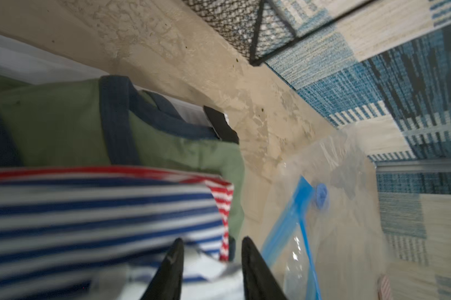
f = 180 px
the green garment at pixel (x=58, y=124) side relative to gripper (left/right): left
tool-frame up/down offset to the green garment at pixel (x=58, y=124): up: 5 cm
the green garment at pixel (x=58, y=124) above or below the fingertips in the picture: above
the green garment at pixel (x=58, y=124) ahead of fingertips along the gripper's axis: 4 cm
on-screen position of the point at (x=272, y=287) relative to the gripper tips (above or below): below
